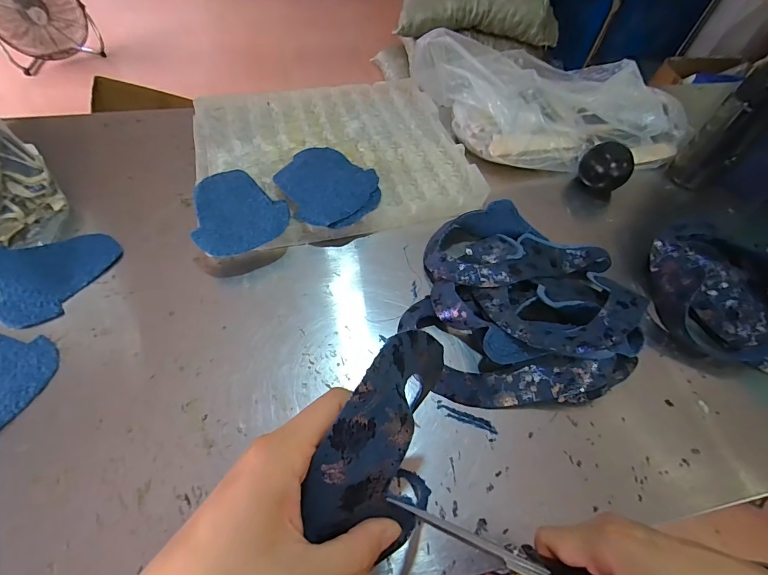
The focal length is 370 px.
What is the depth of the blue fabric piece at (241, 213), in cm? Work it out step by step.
Edge pixels: (195, 213), (290, 213)
Actual span ~ 13.5 cm
Apparent span = 290 - 195 = 95 px
Distance = focal length * actual span / apparent span = 370 * 13.5 / 95 = 52.6 cm
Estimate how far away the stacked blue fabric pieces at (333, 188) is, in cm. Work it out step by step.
Edge pixels: (273, 180), (379, 180)
Actual span ~ 16.3 cm
Apparent span = 379 - 273 = 106 px
Distance = focal length * actual span / apparent span = 370 * 16.3 / 106 = 56.9 cm
